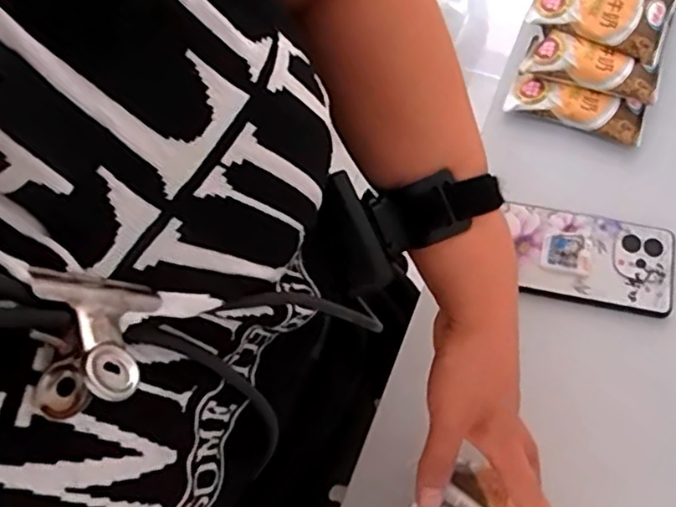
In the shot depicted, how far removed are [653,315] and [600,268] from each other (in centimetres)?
5.8

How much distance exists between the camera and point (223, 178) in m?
0.212

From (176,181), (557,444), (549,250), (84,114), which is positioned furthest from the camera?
(549,250)

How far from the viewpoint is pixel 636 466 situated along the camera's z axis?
0.456 m

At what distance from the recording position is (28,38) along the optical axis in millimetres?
168

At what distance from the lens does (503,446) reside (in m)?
0.361

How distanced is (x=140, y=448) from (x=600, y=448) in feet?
1.186

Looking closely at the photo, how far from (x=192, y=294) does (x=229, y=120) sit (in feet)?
0.189

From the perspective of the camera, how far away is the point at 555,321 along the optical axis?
500mm

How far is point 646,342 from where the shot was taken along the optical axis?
19.04 inches

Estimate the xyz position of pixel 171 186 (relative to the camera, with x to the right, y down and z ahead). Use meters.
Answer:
(-0.048, -0.021, 0.204)

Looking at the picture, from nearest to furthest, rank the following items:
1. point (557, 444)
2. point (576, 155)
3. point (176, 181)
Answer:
point (176, 181) → point (557, 444) → point (576, 155)

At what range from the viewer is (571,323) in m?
0.497

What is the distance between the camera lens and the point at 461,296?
343 mm

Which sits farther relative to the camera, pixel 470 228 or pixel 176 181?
pixel 470 228

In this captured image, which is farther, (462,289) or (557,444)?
(557,444)

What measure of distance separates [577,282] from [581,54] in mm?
215

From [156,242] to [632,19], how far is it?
49.6 cm

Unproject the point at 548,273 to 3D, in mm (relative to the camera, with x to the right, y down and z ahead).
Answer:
(178, 18, 508)

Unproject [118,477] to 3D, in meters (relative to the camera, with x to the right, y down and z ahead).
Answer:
(-0.063, 0.066, 0.220)

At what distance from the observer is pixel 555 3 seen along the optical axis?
0.543 m

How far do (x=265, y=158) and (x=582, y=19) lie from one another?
1.458ft
